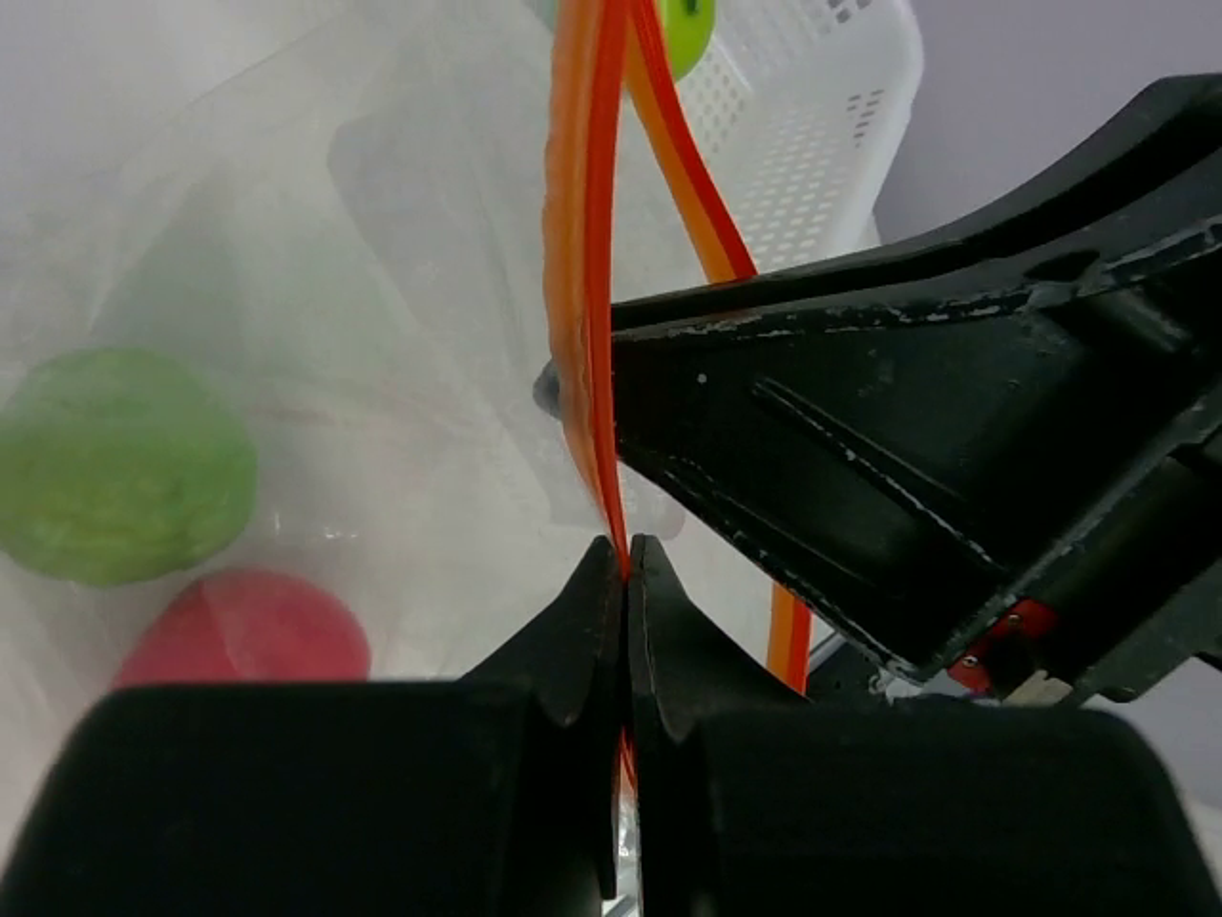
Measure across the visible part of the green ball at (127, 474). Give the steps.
True size ≈ 8.6 cm
Opposite edges: (127, 350), (127, 581)
Apparent size = 581 - 350 = 231 px
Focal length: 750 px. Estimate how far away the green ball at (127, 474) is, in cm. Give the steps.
Distance from the camera = focal length * true size / apparent size = 750 * 8.6 / 231 = 27.9 cm
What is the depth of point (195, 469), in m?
0.286
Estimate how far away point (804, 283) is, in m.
0.134
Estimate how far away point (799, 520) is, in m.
0.125
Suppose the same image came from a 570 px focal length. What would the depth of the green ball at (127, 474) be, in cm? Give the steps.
Distance from the camera = focal length * true size / apparent size = 570 * 8.6 / 231 = 21.2 cm
